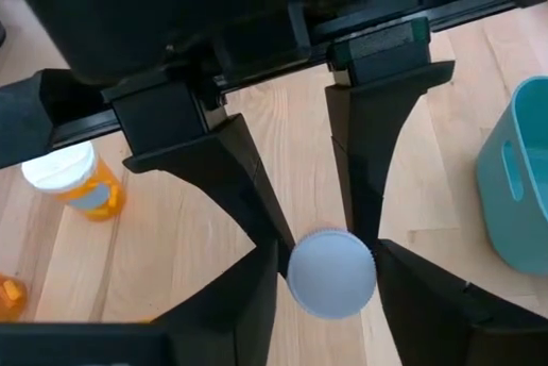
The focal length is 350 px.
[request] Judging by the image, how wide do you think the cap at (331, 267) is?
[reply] Roughly 2.6 centimetres
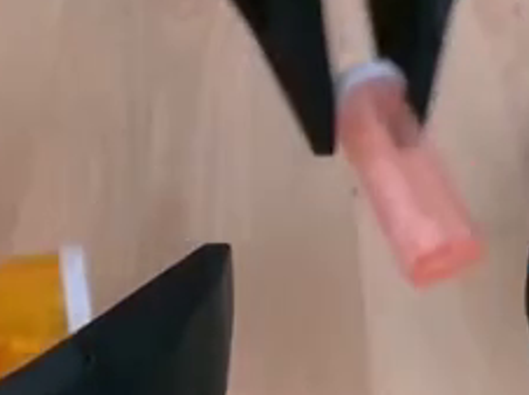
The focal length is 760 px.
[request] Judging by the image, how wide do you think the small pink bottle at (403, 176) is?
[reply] Roughly 2.1 centimetres
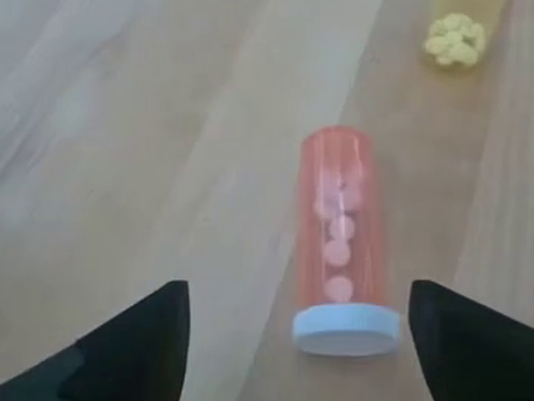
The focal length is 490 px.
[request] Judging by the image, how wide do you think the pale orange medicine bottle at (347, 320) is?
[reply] Roughly 2.6 centimetres
